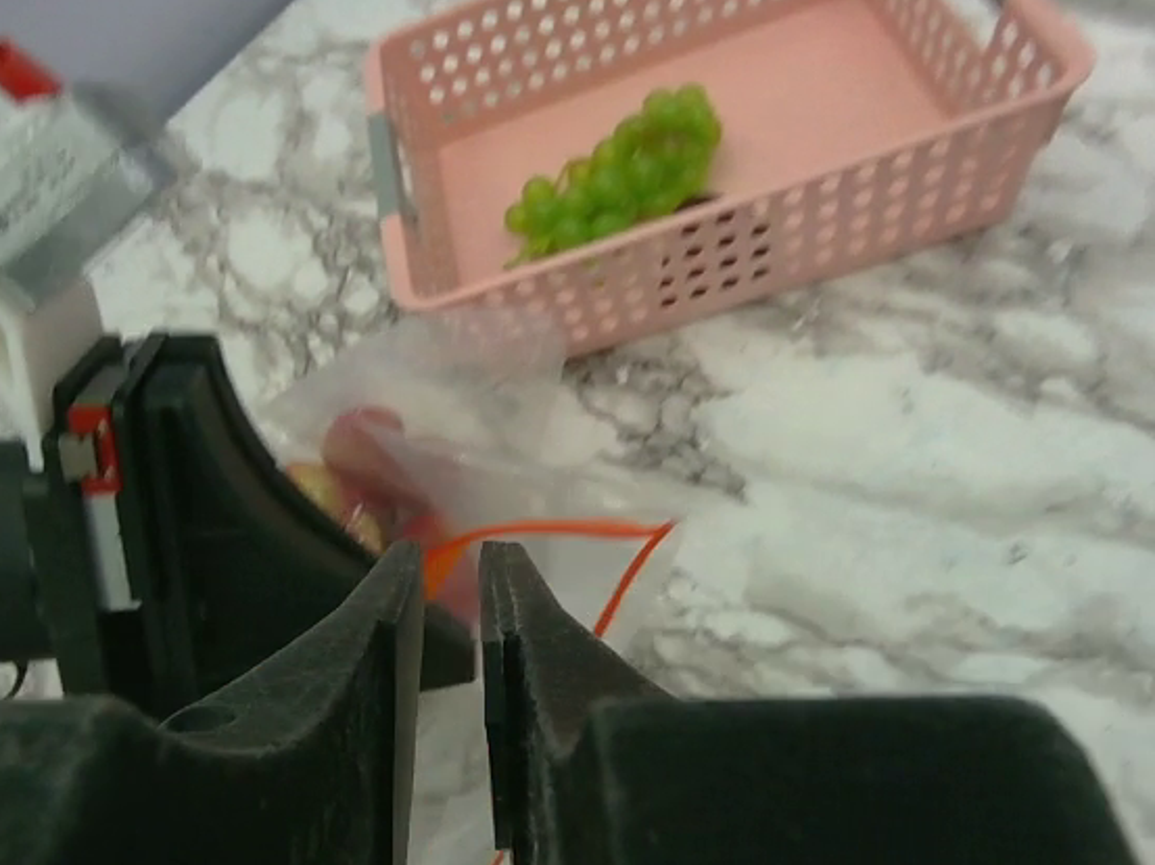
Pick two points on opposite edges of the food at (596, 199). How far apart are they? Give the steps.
Real span ~ 12.5 cm
Opposite edges: (518, 254), (716, 115)
Span in pixels = sqrt((716 - 518)**2 + (254 - 115)**2) = 242 px
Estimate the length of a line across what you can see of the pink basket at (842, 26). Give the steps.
Real span ~ 29.6 cm
Opposite edges: (381, 217), (1055, 7)
Span in pixels = sqrt((1055 - 381)**2 + (217 - 7)**2) = 706 px
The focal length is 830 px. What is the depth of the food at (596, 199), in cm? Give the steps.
Distance from the camera = focal length * real span / span in pixels = 830 * 12.5 / 242 = 42.9 cm
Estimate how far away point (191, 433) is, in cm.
18.0
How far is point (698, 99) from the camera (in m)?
0.43
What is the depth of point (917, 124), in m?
0.42
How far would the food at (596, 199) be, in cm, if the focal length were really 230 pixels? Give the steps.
Distance from the camera = focal length * real span / span in pixels = 230 * 12.5 / 242 = 11.9 cm
